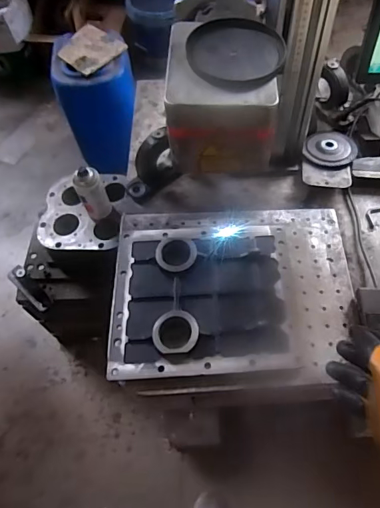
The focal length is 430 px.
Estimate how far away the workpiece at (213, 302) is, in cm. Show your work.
Opposite edges: (111, 318), (294, 318)
Actual size ≈ 25.3 cm
Apparent size = 294 − 111 = 183 px
Depth = focal length × actual size ÷ apparent size = 430 × 25.3 ÷ 183 = 59.4 cm
